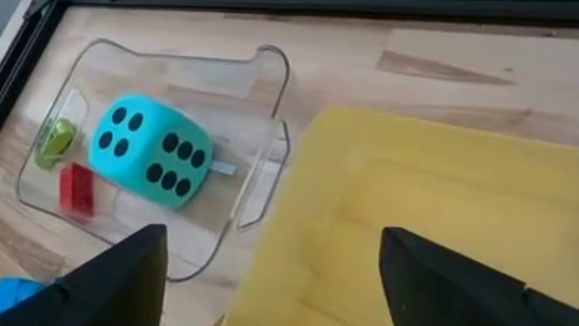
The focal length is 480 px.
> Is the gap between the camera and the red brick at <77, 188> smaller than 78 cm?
yes
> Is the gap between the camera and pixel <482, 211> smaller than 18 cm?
no
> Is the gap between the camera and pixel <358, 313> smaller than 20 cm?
no
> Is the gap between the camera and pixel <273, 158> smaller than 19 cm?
no
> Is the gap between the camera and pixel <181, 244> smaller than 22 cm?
no
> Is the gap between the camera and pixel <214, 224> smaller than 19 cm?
no
